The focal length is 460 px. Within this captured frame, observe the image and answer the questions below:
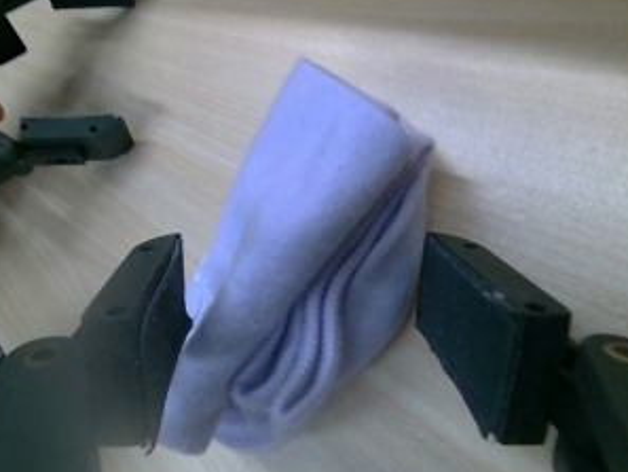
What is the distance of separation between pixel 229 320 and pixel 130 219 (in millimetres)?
115

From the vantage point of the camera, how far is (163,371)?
7.6cm

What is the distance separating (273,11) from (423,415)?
13.4cm

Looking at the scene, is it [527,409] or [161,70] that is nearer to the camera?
[527,409]

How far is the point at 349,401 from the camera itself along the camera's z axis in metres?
0.120

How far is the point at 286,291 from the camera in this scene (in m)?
0.102

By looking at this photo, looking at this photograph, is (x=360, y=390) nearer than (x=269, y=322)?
No

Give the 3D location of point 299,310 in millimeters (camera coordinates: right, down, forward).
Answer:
(-3, 16, 101)

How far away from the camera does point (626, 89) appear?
0.326ft

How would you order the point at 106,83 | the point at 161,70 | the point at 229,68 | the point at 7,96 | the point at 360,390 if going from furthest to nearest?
the point at 7,96, the point at 106,83, the point at 161,70, the point at 229,68, the point at 360,390

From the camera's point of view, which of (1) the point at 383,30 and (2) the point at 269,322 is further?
(1) the point at 383,30

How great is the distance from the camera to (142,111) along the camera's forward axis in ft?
0.632

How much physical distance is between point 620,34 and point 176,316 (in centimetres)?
10.6

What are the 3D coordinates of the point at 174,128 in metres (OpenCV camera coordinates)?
(-0.056, -0.043, 0.179)

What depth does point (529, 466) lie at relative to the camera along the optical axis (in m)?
0.095

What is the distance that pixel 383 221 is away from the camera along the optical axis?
0.101 metres

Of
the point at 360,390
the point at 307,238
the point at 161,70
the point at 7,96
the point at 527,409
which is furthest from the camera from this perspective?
the point at 7,96

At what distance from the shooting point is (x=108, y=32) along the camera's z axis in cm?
22.0

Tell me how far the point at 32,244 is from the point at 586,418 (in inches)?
9.72

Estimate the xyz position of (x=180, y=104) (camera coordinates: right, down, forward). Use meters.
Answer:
(-0.053, -0.052, 0.179)

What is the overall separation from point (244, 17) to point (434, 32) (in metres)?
0.075

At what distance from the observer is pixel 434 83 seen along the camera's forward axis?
0.122 meters

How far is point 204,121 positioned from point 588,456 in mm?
149
